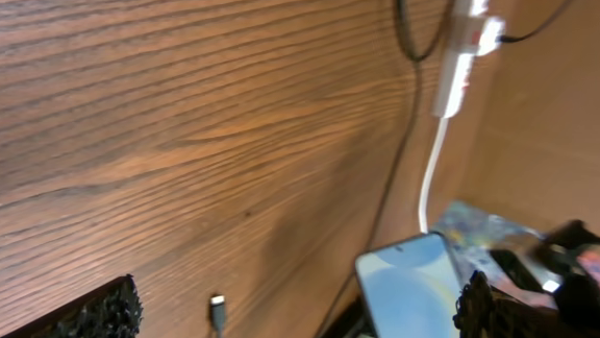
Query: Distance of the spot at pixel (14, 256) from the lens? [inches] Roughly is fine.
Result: approx. 6 inches
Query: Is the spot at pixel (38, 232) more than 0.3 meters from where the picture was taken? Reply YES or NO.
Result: NO
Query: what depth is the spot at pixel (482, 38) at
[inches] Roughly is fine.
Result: approx. 18 inches
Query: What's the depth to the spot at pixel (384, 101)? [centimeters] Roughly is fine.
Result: approx. 40 centimeters
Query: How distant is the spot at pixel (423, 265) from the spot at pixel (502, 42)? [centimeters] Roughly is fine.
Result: approx. 72 centimeters
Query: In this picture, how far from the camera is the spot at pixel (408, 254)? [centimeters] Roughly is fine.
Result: approx. 28 centimeters
